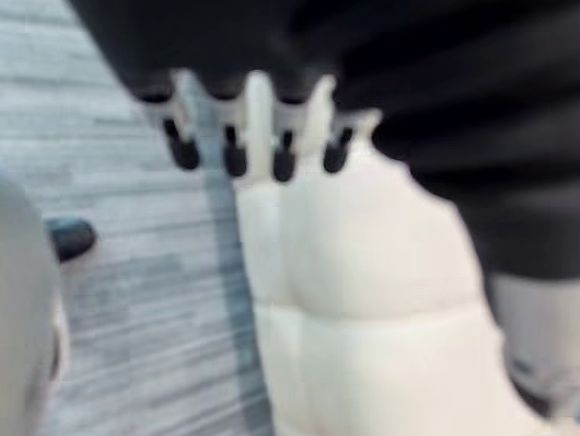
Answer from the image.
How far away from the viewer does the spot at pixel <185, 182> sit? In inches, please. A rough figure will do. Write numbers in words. twenty-four inches
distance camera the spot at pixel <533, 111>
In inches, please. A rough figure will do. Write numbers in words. three inches
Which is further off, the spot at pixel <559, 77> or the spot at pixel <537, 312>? the spot at pixel <537, 312>
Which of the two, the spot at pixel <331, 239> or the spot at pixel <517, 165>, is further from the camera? the spot at pixel <331, 239>
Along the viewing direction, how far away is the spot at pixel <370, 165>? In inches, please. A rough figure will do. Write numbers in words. fourteen inches
